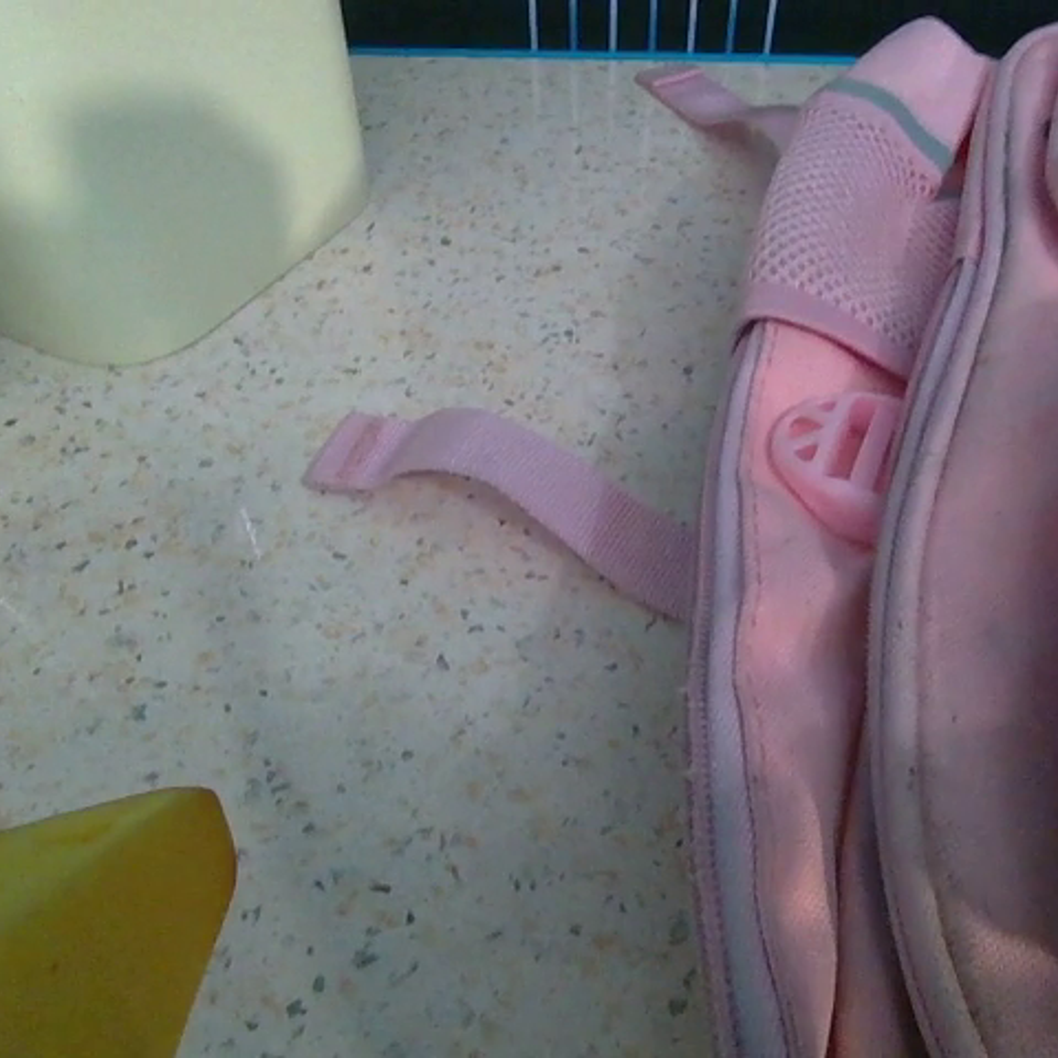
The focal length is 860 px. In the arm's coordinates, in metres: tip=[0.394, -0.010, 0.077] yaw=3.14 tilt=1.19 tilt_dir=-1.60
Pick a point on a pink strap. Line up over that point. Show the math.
Pink strap: pixel (635, 549)
Spot straight below the gripper: (631, 988)
Error right in the picture ≈ -0.001 m
Error up in the picture ≈ 0.091 m
Picture right, in the arm's axes = (cos(yaw), sin(yaw)) = (cos(3.14), sin(3.14)) = (-1.000, 0.002)
Picture up, in the arm's axes = (-sin(yaw), cos(yaw)) = (-0.002, -1.000)
Move = error right * picture right + error up * picture up = -0.001 * (-1.000, 0.002) + 0.091 * (-0.002, -1.000) = (0.001, -0.091) m
New position = tip + move = (0.394, -0.010) + (0.001, -0.091) = (0.395, -0.101) m
Length of the move = sqrt(0.001^2 + (-0.091)^2) = 0.091 m
Lined up before moving (within 0.02 m)? 0.091 >= 0.02, so no
